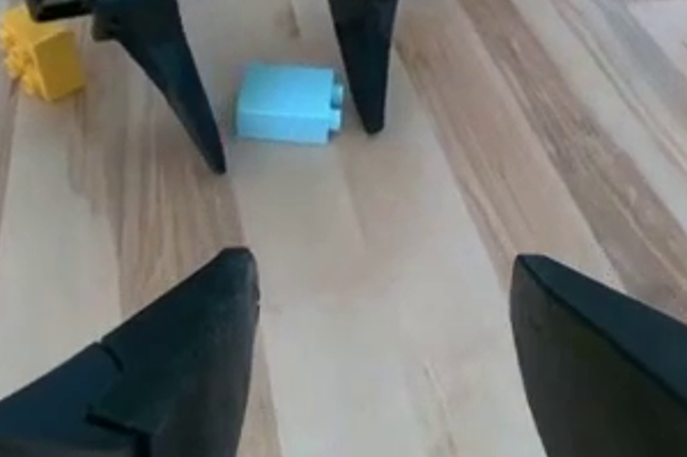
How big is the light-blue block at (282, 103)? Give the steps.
Physical size ≈ 4.3 cm
Endpoints: (237, 99), (340, 108)
Apparent size = √((340 − 237)² + (108 − 99)²) = 103 px
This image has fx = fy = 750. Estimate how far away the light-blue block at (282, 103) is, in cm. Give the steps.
Distance = focal length × physical size / apparent size = 750 × 4.3 / 103 = 31.3 cm
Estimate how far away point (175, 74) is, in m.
0.292
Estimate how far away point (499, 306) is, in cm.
26.1
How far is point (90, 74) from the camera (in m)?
0.347
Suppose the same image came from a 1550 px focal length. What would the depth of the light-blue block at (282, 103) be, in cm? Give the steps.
Distance = focal length × physical size / apparent size = 1550 × 4.3 / 103 = 64.7 cm
